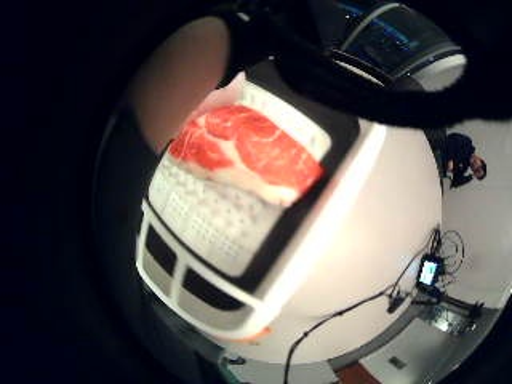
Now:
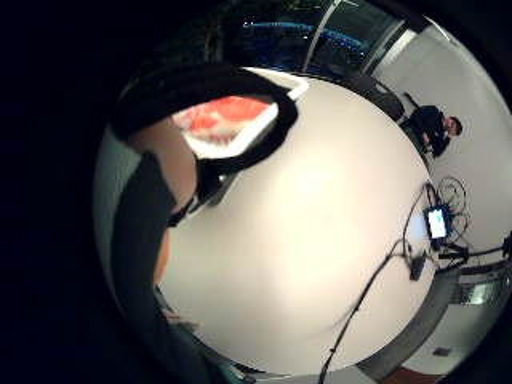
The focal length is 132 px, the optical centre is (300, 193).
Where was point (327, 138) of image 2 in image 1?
[377, 181]
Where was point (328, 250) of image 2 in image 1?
[338, 291]
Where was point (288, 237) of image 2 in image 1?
[311, 282]
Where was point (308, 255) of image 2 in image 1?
[321, 294]
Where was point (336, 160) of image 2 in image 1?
[377, 212]
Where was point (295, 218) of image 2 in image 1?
[321, 267]
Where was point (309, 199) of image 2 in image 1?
[339, 252]
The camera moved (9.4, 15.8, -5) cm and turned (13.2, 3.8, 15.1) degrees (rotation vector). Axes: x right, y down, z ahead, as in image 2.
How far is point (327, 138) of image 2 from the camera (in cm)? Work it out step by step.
In image 1: (377, 181)
Lens distortion: too large to triangulate
Depth ≈ 37.2 cm
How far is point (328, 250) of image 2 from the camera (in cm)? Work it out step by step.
In image 1: (338, 291)
Lens distortion: too large to triangulate
Depth ≈ 27.1 cm
